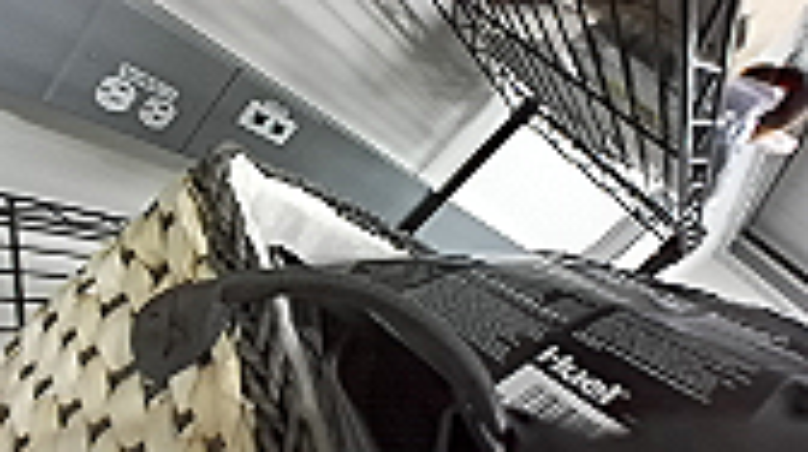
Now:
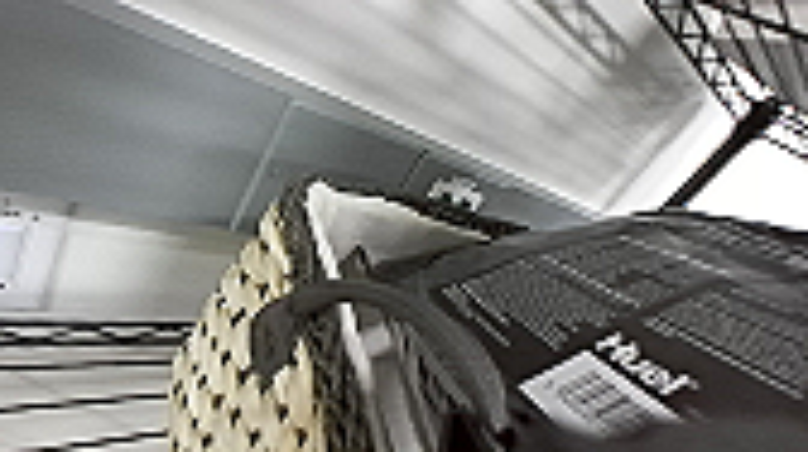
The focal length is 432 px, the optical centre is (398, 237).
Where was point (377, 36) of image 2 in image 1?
out of view
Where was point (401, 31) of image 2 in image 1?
out of view
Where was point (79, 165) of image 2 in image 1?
out of view
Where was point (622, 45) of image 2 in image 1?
[421, 25]
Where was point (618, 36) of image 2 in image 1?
[416, 16]
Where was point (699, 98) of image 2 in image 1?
[490, 88]
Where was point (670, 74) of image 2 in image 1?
[464, 61]
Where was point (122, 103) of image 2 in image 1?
out of view
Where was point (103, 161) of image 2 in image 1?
out of view
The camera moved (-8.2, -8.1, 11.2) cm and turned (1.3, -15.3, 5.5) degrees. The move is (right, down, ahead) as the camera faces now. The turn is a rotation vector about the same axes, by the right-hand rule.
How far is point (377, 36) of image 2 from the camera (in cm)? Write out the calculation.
Match in image 1: out of view, so can't triangulate
Depth ≈ 34.5 cm
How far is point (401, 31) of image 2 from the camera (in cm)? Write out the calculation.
Match in image 1: out of view, so can't triangulate
Depth ≈ 35.2 cm
